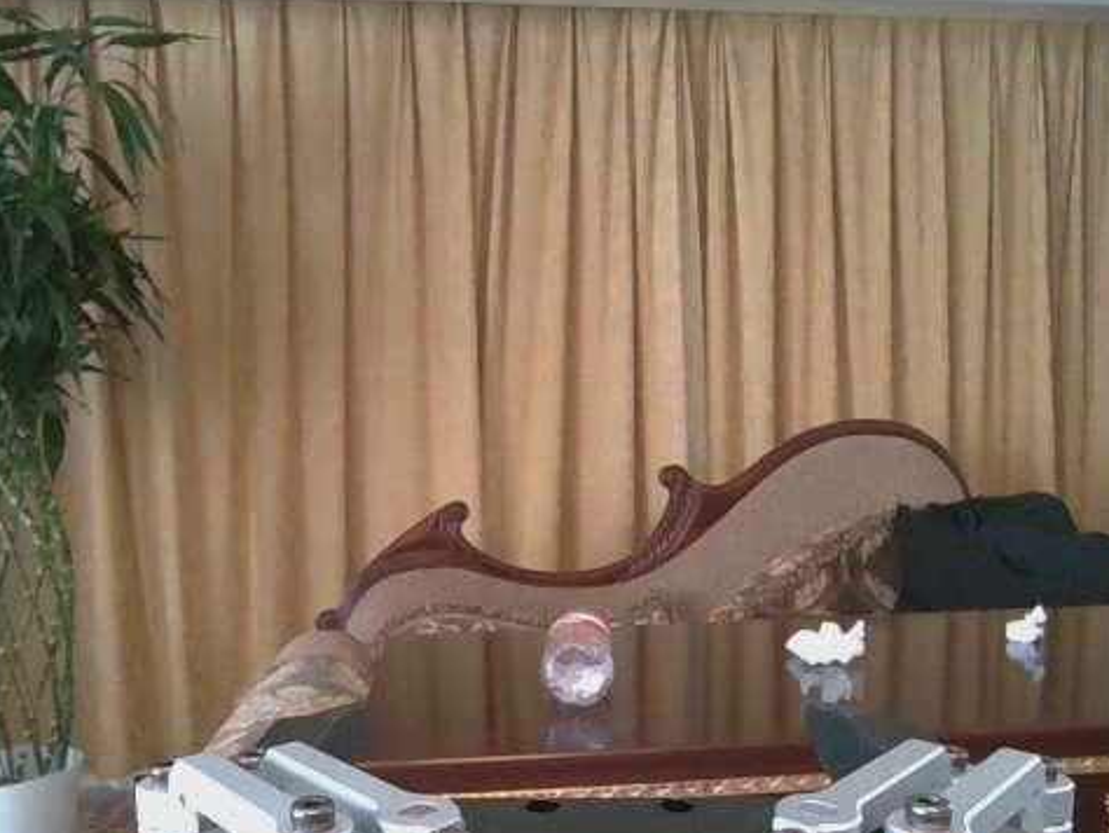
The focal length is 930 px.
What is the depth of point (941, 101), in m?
2.925
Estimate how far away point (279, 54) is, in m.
2.668
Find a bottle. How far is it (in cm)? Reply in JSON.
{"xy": [576, 651], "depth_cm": 82.4}
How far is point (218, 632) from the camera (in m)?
2.758
